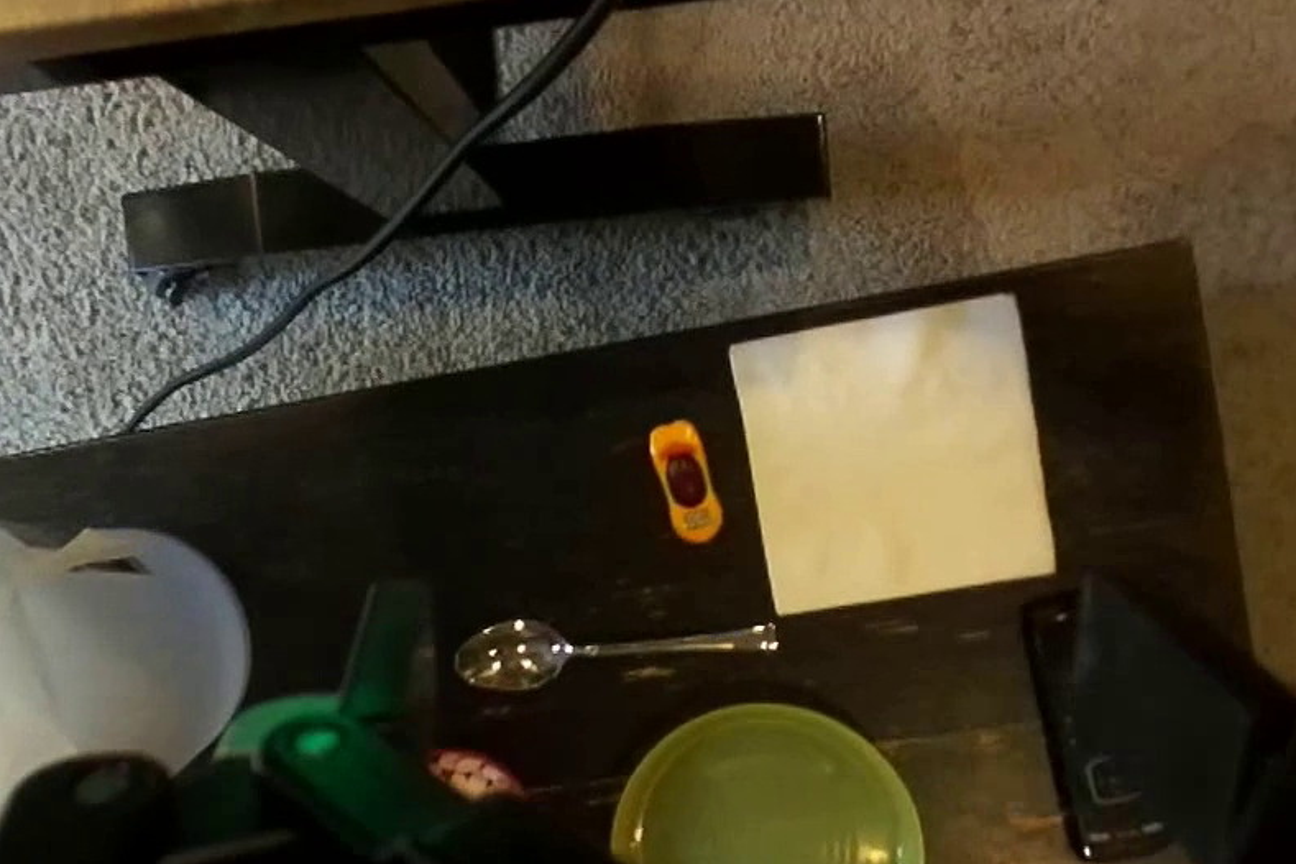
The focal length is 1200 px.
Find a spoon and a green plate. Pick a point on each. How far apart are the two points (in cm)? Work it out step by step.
Spoon: pixel (516, 652), depth: about 75.5 cm
Green plate: pixel (771, 792), depth: about 73.8 cm
Difference in the image plane: about 17.7 cm
Depth difference = 75.5 - 73.8 = 1.7 cm
Straight-line distance = sqrt(difference in the image plane^2 + depth difference^2) = sqrt(17.7^2 + 1.7^2) = 17.8 cm
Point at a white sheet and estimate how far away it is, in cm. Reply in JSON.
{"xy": [897, 452], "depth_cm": 71.6}
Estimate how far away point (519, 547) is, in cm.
74.9
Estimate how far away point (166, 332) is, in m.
1.22
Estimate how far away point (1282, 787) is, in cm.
10.1
